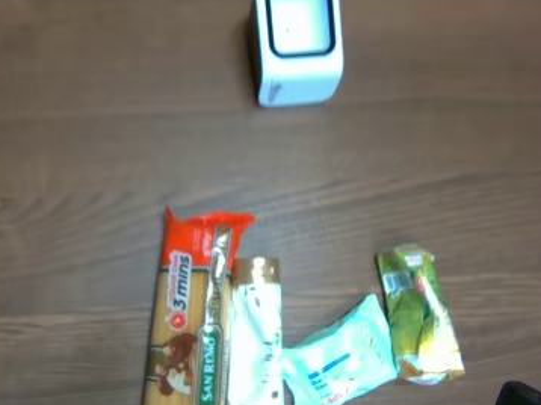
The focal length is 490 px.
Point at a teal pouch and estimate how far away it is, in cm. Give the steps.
Pixel: (339, 363)
Edges: (292, 391), (388, 332)
Span in pixels = sqrt((388 - 292)**2 + (391 - 332)**2) = 113 px
Actual span ~ 11.7 cm
Depth = focal length * actual span / span in pixels = 490 * 11.7 / 113 = 50.7 cm
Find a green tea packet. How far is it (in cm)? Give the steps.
Pixel: (423, 333)
Edges: (400, 247), (434, 382)
Span in pixels = sqrt((434 - 400)**2 + (382 - 247)**2) = 139 px
Actual span ~ 13.4 cm
Depth = focal length * actual span / span in pixels = 490 * 13.4 / 139 = 47.2 cm
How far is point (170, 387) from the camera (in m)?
0.45
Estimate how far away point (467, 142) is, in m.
0.58
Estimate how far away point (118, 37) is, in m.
0.56
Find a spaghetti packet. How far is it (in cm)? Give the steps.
Pixel: (185, 392)
Edges: (149, 354), (226, 363)
Span in pixels = sqrt((226 - 149)**2 + (363 - 354)**2) = 78 px
Actual span ~ 7.4 cm
Depth = focal length * actual span / span in pixels = 490 * 7.4 / 78 = 46.5 cm
